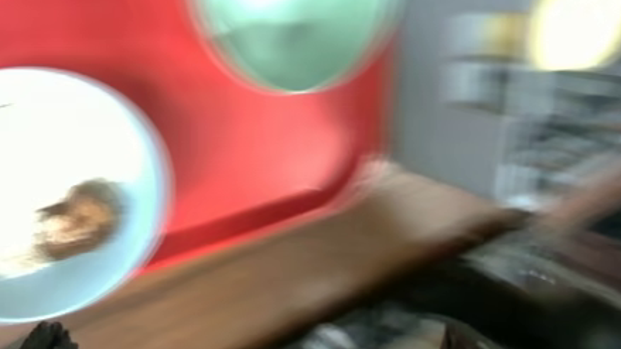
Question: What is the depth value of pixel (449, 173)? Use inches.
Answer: 13.7 inches

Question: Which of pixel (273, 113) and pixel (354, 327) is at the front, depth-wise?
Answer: pixel (273, 113)

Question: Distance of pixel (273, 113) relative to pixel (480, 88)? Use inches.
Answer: 5.2 inches

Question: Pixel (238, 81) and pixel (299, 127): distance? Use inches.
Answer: 2.2 inches

